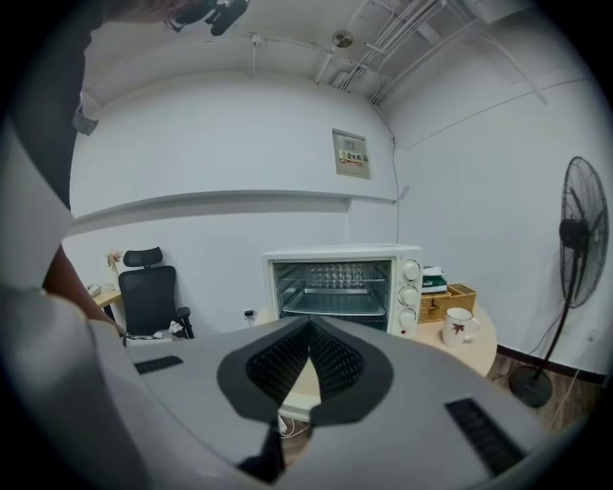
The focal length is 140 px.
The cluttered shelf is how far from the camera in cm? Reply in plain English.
No cluttered shelf in view, so I can't say.
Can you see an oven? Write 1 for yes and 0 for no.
1
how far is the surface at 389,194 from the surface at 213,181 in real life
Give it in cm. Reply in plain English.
The direct distance between the surface at 213,181 and the surface at 389,194 works out to 182.7 cm.
